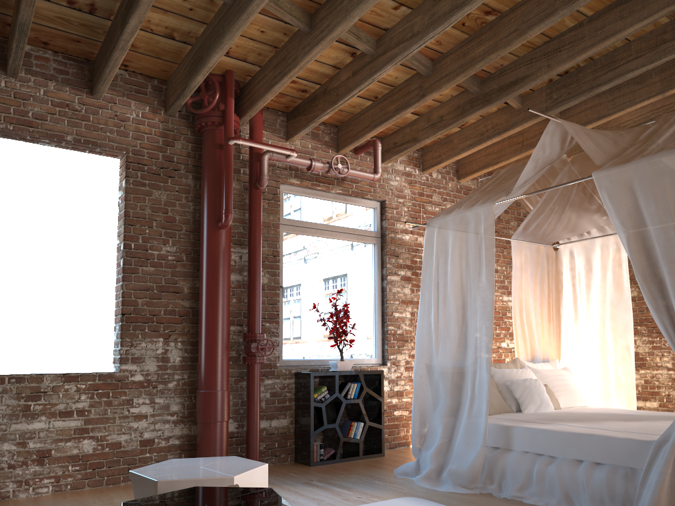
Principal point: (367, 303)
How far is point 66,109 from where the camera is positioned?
14.9 feet

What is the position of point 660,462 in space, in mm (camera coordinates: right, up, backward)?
(1602, -865, -3164)

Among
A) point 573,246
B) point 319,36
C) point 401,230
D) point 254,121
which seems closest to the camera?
point 319,36

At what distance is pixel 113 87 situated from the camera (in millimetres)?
4772

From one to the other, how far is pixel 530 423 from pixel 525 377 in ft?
3.35

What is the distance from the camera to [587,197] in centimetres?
519

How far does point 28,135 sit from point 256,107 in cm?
177

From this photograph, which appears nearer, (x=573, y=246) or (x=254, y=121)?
(x=254, y=121)

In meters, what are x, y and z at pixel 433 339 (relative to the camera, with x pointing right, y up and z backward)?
(0.54, -0.29, -4.67)

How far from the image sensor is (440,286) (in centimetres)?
465

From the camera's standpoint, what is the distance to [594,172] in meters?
3.64

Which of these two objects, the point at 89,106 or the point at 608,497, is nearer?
the point at 608,497

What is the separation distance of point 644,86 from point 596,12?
1.21 m

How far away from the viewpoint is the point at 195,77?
4.45 m

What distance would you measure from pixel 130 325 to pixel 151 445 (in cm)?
99

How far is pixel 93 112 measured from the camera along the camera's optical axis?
4662mm

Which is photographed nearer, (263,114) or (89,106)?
(89,106)

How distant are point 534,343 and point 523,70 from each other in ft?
8.12

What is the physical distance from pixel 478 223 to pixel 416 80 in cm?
152

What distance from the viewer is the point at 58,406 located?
4.35m

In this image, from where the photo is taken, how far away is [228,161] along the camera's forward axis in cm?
481

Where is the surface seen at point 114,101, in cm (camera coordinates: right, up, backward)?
(-207, 166, -476)

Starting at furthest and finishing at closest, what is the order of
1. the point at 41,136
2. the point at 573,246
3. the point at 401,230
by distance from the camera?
1. the point at 401,230
2. the point at 573,246
3. the point at 41,136
